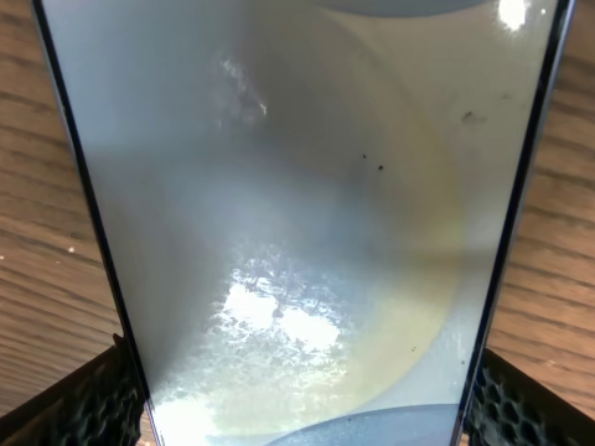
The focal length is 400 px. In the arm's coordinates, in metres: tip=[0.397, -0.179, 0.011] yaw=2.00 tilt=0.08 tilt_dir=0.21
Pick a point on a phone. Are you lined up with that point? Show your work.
Phone: at (304, 131)
Going straight down, the gripper lands at: (305, 366)
Offset right in the picture ~ 0.000 m
Offset up in the picture ~ 0.056 m
Picture right, in the arm's axes = (cos(yaw), sin(yaw)) = (cos(2.00), sin(2.00)) = (-0.416, 0.909)
Picture up, in the arm's axes = (-sin(yaw), cos(yaw)) = (-0.909, -0.416)
Move = offset right * picture right + offset up * picture up = 0.000 * (-0.416, 0.909) + 0.056 * (-0.909, -0.416) = (-0.051, -0.023) m
Target = tip + move = (0.397, -0.179) + (-0.051, -0.023) = (0.346, -0.202) m
Distance to move = sqrt((-0.051)**2 + (-0.023)**2) = 0.056 m
Lined up (within 0.02 m)? 0.056 >= 0.02, so no
